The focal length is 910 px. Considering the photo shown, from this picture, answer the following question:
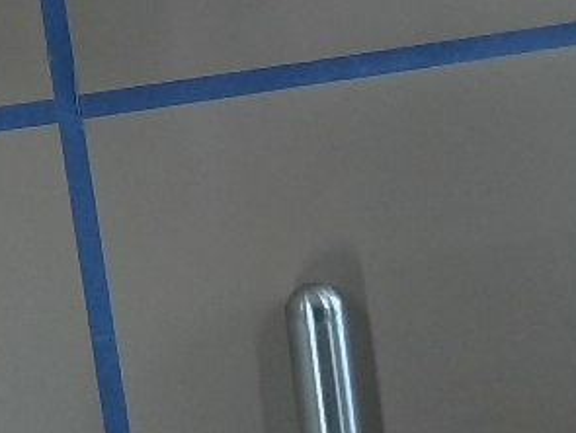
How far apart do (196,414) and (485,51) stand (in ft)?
0.62

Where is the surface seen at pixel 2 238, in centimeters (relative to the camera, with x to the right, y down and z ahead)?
(-11.3, 0.9, 35.4)

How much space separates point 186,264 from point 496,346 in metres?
0.13

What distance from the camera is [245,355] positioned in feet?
1.23

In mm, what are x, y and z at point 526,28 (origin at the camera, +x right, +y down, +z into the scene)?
(98, -78, 380)

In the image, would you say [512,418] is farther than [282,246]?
Yes

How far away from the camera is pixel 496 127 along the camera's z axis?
1.254 ft

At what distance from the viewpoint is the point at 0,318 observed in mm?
357

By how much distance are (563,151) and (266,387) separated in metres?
0.16

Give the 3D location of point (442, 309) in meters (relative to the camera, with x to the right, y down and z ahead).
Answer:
(0.063, 0.037, 0.387)

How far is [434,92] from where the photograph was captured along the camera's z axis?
14.82 inches

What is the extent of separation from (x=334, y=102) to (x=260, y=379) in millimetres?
117

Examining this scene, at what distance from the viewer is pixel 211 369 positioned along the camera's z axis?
37.4 cm

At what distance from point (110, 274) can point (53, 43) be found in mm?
95

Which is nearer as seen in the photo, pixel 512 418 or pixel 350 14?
pixel 350 14

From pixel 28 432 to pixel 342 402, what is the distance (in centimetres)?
12.5

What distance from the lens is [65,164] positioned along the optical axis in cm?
35.5

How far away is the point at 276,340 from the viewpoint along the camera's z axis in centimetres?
37.7

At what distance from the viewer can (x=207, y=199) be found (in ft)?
1.20

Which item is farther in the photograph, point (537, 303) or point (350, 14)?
point (537, 303)

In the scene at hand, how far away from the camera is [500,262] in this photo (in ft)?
1.27
